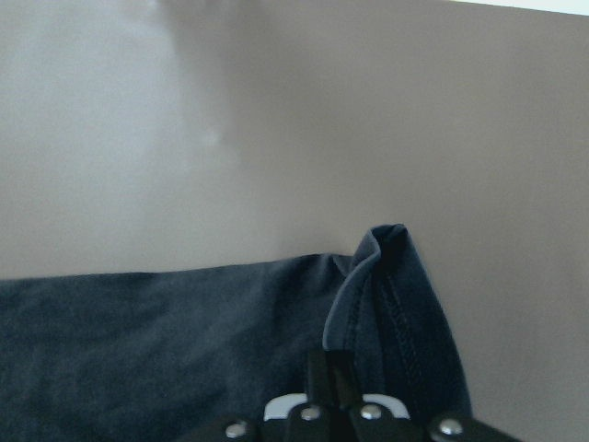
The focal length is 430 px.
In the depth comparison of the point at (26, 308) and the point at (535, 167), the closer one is the point at (26, 308).
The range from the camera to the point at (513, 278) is 0.229 metres.
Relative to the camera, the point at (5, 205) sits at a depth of 0.218 metres.
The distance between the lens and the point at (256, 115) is 0.278 metres.
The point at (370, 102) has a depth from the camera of 0.300 metres.
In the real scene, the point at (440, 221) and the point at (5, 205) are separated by 0.234 metres, point to point.
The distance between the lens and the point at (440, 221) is 0.246 metres.
